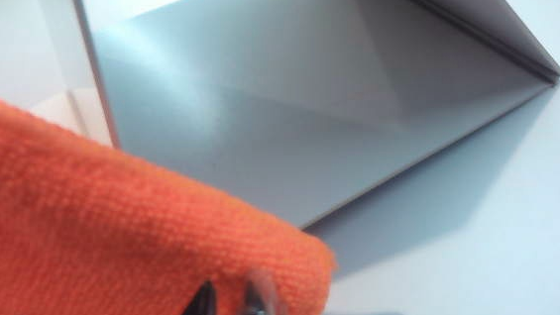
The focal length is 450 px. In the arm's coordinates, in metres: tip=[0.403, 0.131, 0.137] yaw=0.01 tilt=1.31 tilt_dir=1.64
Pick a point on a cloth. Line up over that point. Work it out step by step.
Cloth: at (85, 245)
Where the gripper would land: (235, 296)
Gap right in the picture ≈ -0.029 m
Gap up in the picture ≈ 0.006 m
Picture right, in the arm's axes = (cos(yaw), sin(yaw)) = (cos(0.01), sin(0.01)) = (1.000, 0.010)
Picture up, in the arm's axes = (-sin(yaw), cos(yaw)) = (-0.010, 1.000)
Move = gap right * picture right + gap up * picture up = -0.029 * (1.000, 0.010) + 0.006 * (-0.010, 1.000) = (-0.029, 0.006) m
Goal = tip + move = (0.403, 0.131) + (-0.029, 0.006) = (0.374, 0.137) m
Distance to move = sqrt((-0.029)^2 + 0.006^2) = 0.030 m
Lined up to begin with (within 0.02 m)? 0.030 >= 0.02, so no
